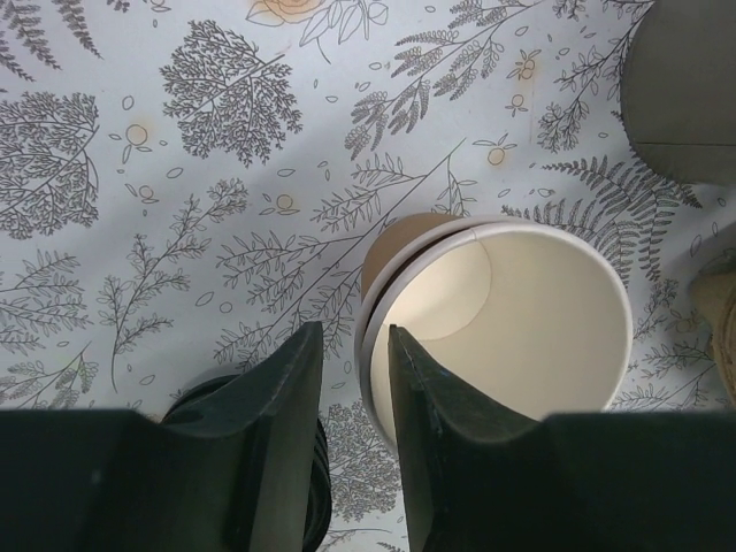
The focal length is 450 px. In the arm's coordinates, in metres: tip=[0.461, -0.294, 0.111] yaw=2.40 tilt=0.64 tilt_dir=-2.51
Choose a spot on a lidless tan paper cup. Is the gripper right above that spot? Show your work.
Lidless tan paper cup: pixel (510, 299)
Going straight down, the gripper lands at: (333, 273)
Gap right in the image ≈ 0.082 m
Gap up in the image ≈ -0.008 m
Image right, in the arm's axes = (cos(yaw), sin(yaw)) = (cos(2.40), sin(2.40)) = (-0.737, 0.675)
Image up, in the arm's axes = (-sin(yaw), cos(yaw)) = (-0.675, -0.737)
Move = gap right × image right + gap up × image up = 0.082 × (-0.737, 0.675) + (-0.008) × (-0.675, -0.737) = (-0.055, 0.061) m
Goal = tip + move = (0.461, -0.294) + (-0.055, 0.061) = (0.406, -0.233) m
Distance to move = √((-0.055)² + 0.061²) = 0.082 m
Lined up (within 0.02 m)? 0.082 ≥ 0.02, so no
